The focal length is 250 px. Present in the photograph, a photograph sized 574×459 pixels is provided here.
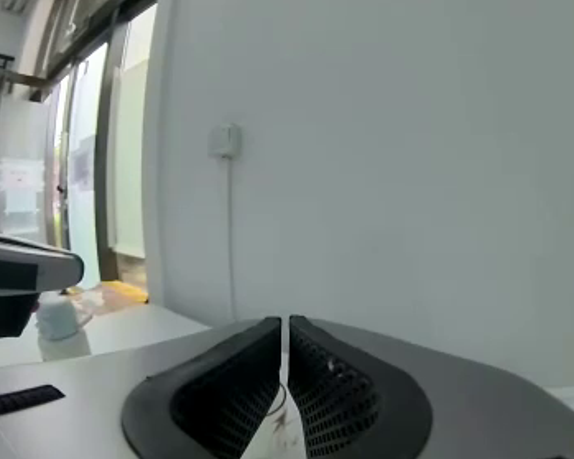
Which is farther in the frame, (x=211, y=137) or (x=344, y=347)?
(x=211, y=137)

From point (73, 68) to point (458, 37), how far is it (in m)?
2.904

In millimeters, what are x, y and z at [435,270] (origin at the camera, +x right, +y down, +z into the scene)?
(305, 91, 477)

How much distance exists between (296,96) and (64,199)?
230.4 cm

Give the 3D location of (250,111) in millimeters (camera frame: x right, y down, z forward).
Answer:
(-95, -310, 603)

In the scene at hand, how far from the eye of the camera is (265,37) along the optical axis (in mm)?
553

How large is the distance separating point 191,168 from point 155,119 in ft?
0.795

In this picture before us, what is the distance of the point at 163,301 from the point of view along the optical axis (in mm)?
804

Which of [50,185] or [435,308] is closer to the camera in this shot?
[435,308]

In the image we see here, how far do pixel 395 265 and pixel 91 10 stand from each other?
117.65 inches

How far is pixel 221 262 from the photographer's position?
70.3 cm

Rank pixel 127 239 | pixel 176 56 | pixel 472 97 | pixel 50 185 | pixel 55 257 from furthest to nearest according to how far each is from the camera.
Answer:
pixel 50 185 → pixel 127 239 → pixel 176 56 → pixel 472 97 → pixel 55 257

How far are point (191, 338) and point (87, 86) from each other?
222.4 centimetres

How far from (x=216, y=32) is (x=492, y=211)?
2.882 ft

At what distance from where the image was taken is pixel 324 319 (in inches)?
23.26

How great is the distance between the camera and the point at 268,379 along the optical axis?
0.321ft

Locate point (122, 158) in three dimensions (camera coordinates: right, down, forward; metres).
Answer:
(-1.055, -0.430, 1.369)

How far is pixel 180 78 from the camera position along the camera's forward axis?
2.258ft

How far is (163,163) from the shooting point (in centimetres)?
75.5

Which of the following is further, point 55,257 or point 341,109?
point 341,109

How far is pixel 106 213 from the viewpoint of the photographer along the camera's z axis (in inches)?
57.05

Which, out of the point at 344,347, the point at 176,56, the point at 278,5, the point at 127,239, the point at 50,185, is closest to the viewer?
the point at 344,347

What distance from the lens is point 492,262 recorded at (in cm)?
42.6
